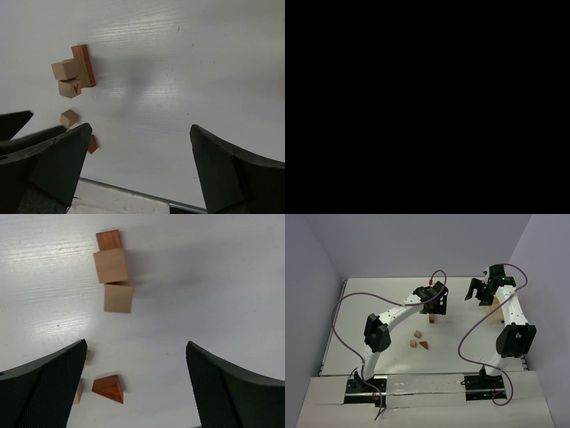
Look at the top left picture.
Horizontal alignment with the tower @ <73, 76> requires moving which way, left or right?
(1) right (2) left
(2) left
